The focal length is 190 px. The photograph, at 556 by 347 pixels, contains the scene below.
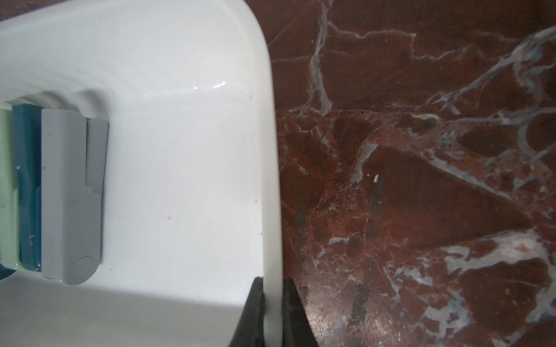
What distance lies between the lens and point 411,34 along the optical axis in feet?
0.43

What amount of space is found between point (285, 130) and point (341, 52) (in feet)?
0.21

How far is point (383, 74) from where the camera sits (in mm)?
134

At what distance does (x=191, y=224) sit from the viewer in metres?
0.16

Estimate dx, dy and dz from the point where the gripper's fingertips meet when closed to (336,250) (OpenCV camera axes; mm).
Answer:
(47, 2, 48)

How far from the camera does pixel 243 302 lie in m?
0.15

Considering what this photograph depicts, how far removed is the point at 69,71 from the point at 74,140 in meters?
0.05

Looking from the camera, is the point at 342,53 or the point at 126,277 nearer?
the point at 342,53

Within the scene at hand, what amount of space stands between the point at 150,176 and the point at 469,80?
243 mm

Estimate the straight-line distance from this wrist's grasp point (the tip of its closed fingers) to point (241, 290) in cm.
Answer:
7.4

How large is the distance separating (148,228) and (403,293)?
205 mm

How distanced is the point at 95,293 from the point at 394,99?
0.30 metres

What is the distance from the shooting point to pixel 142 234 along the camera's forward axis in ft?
0.57

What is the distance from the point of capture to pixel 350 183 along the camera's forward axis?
0.460ft

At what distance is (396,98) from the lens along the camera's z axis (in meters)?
0.13

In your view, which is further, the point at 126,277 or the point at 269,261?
the point at 126,277

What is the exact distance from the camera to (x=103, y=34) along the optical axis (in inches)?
4.46

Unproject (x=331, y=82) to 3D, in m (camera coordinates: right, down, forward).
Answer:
(0.043, -0.062, 0.143)

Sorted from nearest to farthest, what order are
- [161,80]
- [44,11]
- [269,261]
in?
[269,261] < [44,11] < [161,80]

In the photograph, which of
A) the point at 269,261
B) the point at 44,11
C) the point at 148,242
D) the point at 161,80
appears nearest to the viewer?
the point at 269,261

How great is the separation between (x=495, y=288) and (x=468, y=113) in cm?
10.3

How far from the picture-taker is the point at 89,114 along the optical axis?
0.17 metres

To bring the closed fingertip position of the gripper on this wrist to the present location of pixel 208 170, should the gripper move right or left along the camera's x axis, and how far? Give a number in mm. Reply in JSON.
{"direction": "left", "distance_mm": 52}

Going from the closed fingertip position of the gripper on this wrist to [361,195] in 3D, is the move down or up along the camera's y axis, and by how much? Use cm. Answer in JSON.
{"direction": "up", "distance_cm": 3.7}

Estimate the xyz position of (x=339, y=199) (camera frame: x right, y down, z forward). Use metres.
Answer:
(0.049, 0.017, 0.142)

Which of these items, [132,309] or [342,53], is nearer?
[342,53]

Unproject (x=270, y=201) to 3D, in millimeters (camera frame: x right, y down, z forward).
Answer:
(-1, 10, 78)
